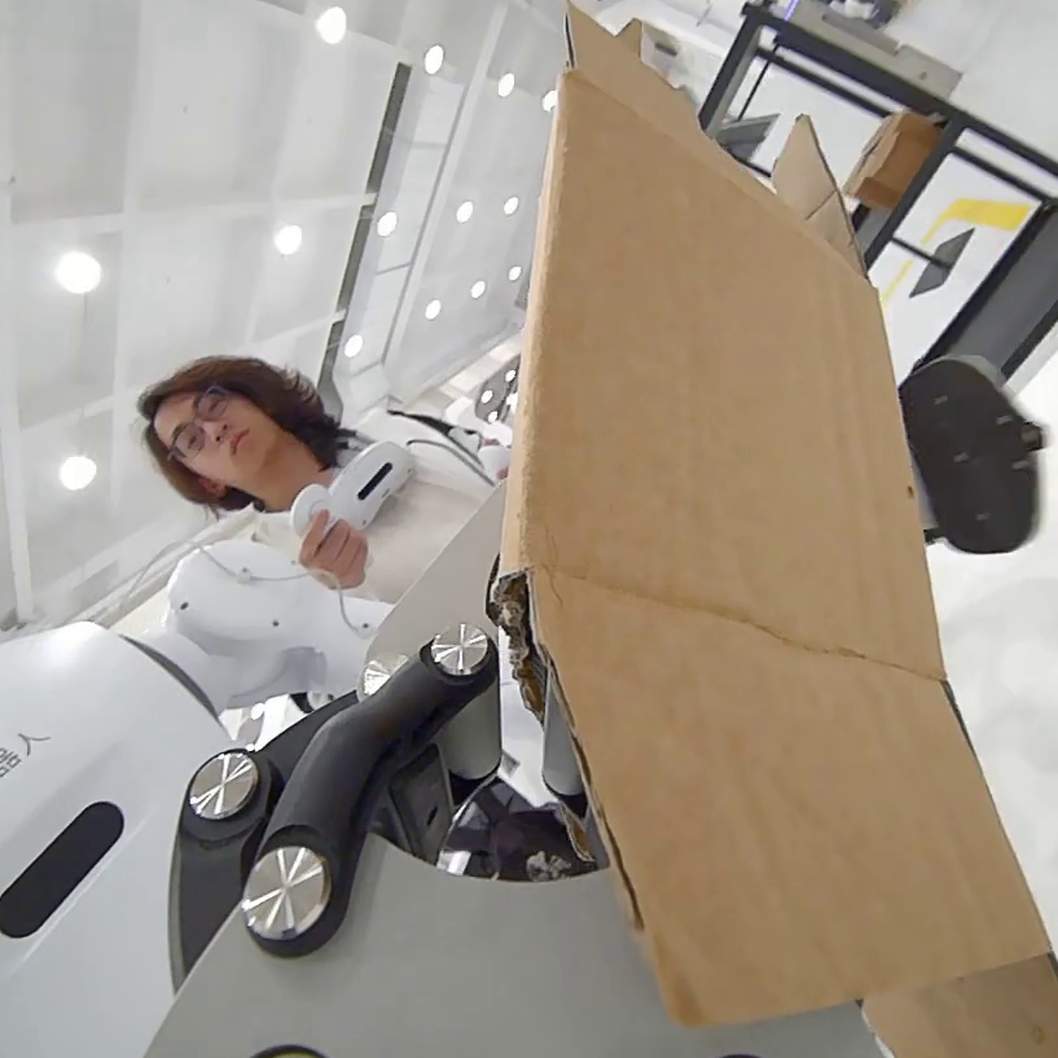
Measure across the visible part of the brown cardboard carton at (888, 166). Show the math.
Real span ≈ 17.3 cm
Edges: (866, 204), (918, 116)
Span in pixels = sqrt((918 - 866)^2 + (204 - 116)^2) = 102 px
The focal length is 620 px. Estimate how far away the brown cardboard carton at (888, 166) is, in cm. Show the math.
Depth = focal length * real span / span in pixels = 620 * 17.3 / 102 = 105.2 cm
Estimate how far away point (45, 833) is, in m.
0.294
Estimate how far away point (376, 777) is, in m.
0.075
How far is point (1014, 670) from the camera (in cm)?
33.4
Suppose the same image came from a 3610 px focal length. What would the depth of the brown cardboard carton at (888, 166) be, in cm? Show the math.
Depth = focal length * real span / span in pixels = 3610 * 17.3 / 102 = 612.3 cm
